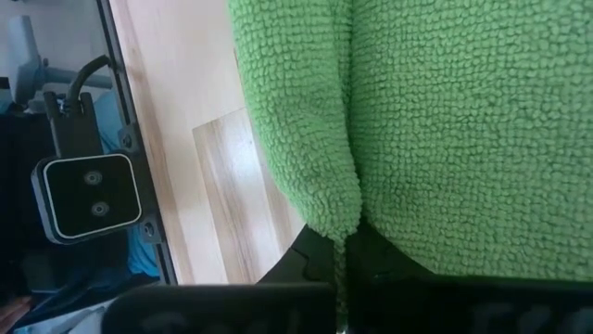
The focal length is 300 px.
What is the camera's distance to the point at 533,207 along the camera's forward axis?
0.079m

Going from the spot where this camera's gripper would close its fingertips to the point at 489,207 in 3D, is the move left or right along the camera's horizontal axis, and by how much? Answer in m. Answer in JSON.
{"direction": "right", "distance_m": 0.043}

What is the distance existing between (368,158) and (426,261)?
0.119 ft

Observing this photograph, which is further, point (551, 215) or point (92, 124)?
point (92, 124)

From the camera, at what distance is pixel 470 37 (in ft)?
0.263

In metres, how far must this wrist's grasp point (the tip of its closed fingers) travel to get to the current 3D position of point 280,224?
0.026

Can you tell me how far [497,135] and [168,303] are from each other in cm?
8.6

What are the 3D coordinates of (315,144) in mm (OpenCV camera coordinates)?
(5, -7, 89)

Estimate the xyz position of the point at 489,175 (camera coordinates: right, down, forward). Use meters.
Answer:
(0.053, 0.002, 0.083)

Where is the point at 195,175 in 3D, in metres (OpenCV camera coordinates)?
(-0.053, 0.004, 0.156)

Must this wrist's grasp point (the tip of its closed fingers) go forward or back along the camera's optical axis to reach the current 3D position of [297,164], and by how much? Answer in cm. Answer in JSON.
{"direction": "back", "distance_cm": 2.1}

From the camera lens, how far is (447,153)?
0.283 feet

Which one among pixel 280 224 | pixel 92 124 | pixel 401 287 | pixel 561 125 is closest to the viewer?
pixel 401 287

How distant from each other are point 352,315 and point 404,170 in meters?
0.044

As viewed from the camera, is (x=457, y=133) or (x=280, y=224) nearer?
(x=457, y=133)

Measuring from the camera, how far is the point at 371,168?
97mm

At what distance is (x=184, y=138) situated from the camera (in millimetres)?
157

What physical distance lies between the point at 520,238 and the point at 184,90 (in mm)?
148

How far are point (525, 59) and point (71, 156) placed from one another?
0.663 ft

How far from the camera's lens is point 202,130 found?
0.483 feet

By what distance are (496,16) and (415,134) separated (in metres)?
0.035

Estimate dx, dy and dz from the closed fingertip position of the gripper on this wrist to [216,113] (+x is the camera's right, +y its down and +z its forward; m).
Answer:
(-0.048, -0.044, 0.030)

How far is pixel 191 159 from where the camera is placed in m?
0.156

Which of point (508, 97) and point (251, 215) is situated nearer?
point (508, 97)

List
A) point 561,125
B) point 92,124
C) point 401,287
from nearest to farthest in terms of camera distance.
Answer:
point 401,287
point 561,125
point 92,124

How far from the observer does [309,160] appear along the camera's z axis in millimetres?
88

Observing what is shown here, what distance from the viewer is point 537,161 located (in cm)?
7.7
